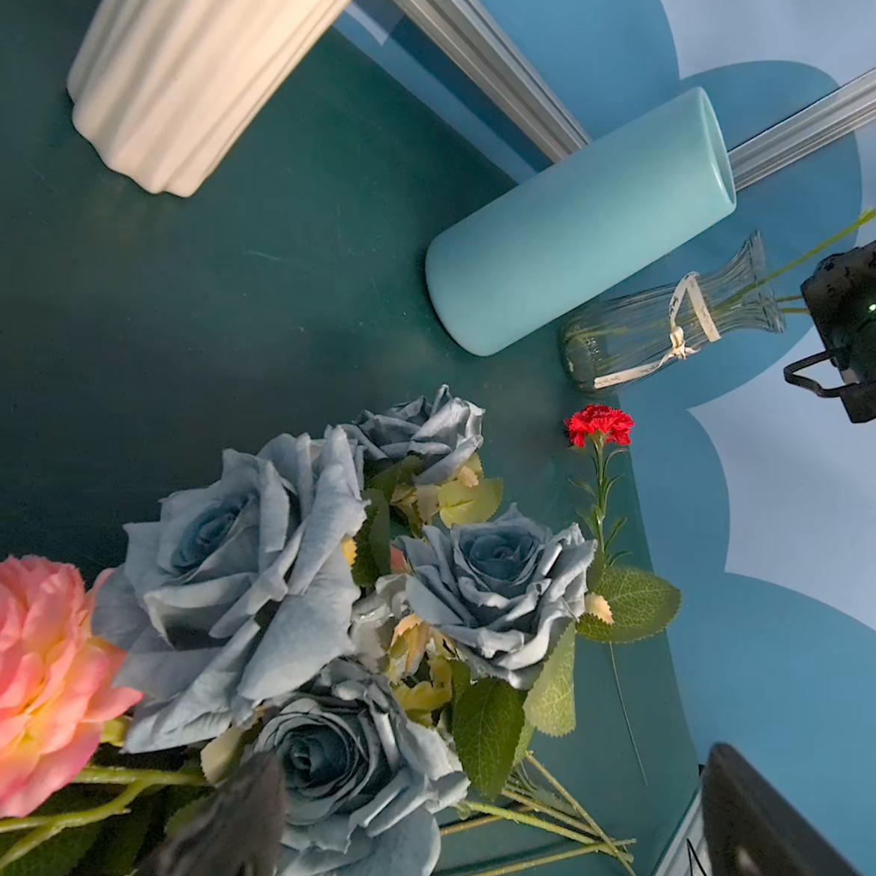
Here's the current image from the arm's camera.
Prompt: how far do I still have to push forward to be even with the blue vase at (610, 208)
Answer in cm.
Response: 28.0

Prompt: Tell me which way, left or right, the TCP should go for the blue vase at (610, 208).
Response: right

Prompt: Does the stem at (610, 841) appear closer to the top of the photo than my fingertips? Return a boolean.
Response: false

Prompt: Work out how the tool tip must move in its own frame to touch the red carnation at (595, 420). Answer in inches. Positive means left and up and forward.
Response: -4.1, -4.0, 16.1

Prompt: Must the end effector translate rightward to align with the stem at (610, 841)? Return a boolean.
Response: true

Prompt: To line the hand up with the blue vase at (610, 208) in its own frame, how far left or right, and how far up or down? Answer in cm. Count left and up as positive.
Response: -7.2, 8.2

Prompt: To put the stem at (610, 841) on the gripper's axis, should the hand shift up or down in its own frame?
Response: down

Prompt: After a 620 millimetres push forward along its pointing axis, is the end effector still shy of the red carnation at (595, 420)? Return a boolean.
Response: false

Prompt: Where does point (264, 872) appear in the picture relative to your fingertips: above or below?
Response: below

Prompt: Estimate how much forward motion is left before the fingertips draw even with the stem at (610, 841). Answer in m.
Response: 0.189

